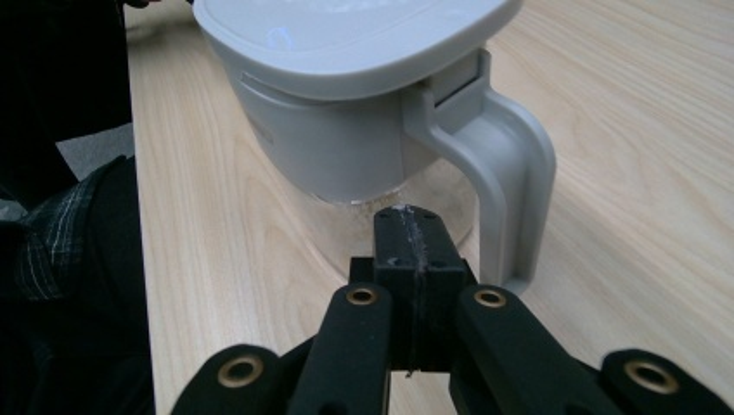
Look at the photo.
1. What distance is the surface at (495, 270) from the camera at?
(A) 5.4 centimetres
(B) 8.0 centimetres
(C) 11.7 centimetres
C
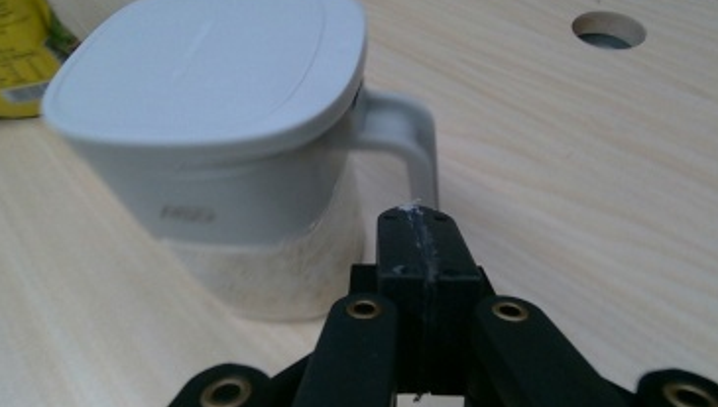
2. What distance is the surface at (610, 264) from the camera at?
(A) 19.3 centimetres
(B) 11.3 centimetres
A
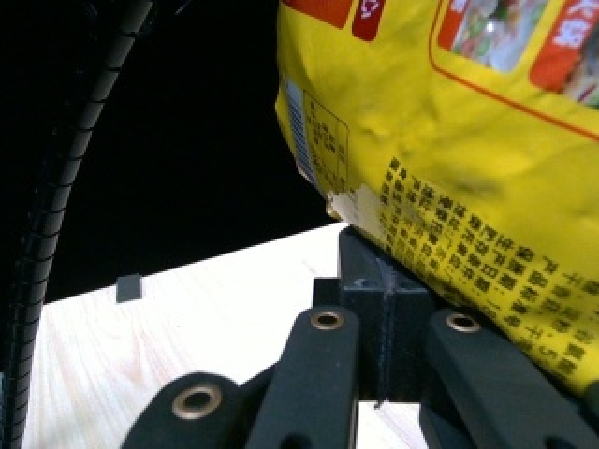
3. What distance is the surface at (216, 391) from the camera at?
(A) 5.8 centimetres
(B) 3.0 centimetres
A
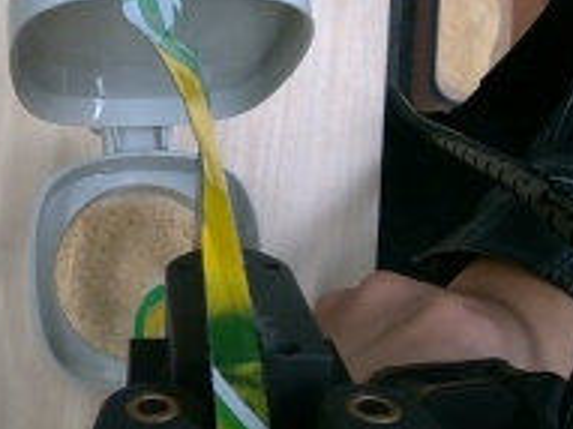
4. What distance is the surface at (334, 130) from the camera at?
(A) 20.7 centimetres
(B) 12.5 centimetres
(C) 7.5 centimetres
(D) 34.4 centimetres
D
